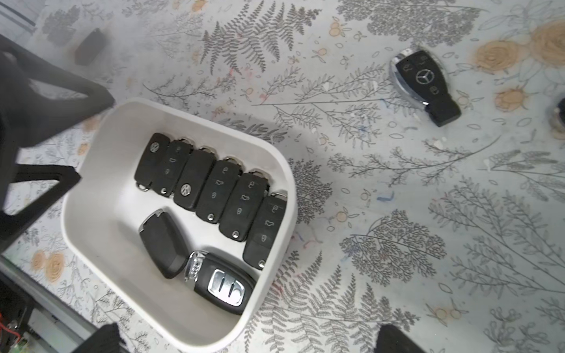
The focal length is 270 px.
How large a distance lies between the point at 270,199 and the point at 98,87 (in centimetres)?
16.2

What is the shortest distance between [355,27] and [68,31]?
1.746 feet

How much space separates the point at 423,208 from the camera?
23.3cm

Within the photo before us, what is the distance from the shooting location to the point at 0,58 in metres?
0.113

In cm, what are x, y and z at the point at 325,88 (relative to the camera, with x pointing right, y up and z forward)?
(4.2, 8.4, 28.8)

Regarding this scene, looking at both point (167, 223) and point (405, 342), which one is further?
point (167, 223)

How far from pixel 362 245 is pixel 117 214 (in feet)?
0.938

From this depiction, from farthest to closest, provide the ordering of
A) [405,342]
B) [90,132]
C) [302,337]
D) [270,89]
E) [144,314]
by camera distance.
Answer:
1. [90,132]
2. [270,89]
3. [302,337]
4. [144,314]
5. [405,342]

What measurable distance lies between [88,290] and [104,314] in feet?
0.133

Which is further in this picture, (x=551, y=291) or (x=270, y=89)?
(x=270, y=89)

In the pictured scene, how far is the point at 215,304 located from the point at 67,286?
0.768 feet

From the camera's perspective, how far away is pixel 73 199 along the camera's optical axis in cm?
26.4

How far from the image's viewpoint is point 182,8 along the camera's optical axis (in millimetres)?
391

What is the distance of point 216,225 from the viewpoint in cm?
27.4

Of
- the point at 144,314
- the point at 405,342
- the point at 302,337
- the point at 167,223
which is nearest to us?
the point at 405,342

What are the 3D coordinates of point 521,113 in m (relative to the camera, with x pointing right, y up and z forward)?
(0.183, 0.045, 0.236)

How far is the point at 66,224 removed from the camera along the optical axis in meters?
0.251

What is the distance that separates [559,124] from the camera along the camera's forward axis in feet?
0.737

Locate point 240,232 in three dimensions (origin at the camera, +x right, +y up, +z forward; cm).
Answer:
(-4.1, -5.0, 24.8)

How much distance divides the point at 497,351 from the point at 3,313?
550 millimetres

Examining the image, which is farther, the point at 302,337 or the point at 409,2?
the point at 409,2

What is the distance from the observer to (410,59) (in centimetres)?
25.7

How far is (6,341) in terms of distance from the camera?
0.297 metres
